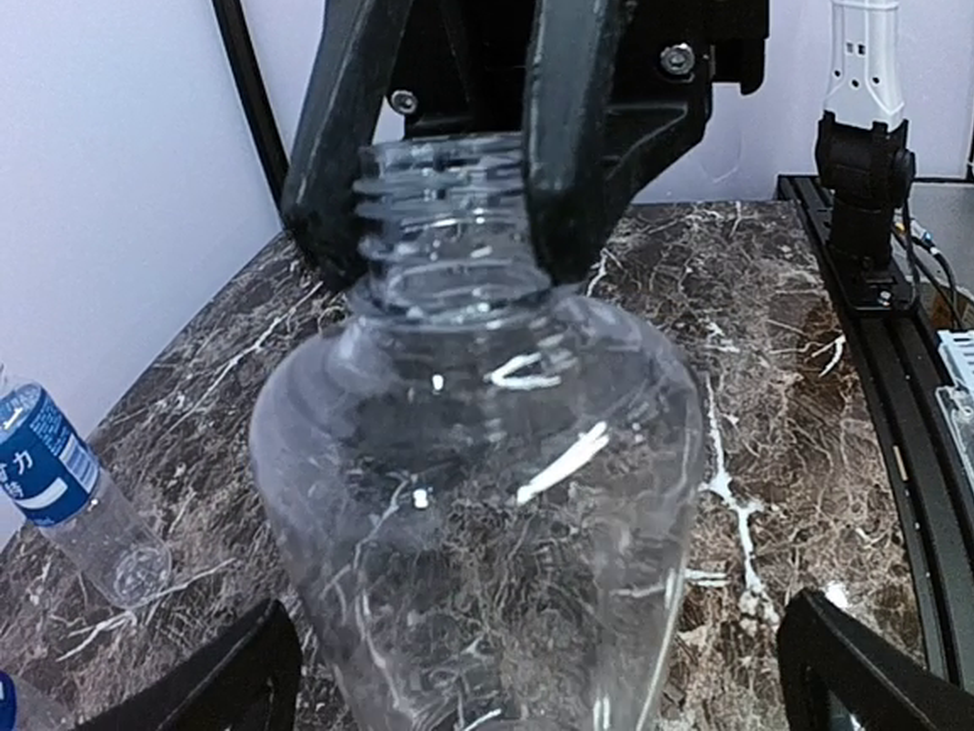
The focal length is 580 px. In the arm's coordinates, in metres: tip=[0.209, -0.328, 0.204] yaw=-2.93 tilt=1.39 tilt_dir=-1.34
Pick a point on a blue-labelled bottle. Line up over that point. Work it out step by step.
Blue-labelled bottle: at (54, 478)
Spot straight below the gripper: below the picture
Gap right in the picture ≈ -0.290 m
Gap up in the picture ≈ 0.110 m
Picture right, in the arm's axes = (cos(yaw), sin(yaw)) = (cos(-2.93), sin(-2.93)) = (-0.978, -0.210)
Picture up, in the arm's axes = (-sin(yaw), cos(yaw)) = (0.210, -0.978)
Move = gap right · picture right + gap up · picture up = -0.290 · (-0.978, -0.210) + 0.110 · (0.210, -0.978) = (0.307, -0.047) m
New position = tip + move = (0.209, -0.328) + (0.307, -0.047) = (0.516, -0.375) m
Length of the move = √(0.307² + (-0.047)²) = 0.311 m
Lined up already (within 0.02 m)? 0.311 ≥ 0.02, so no
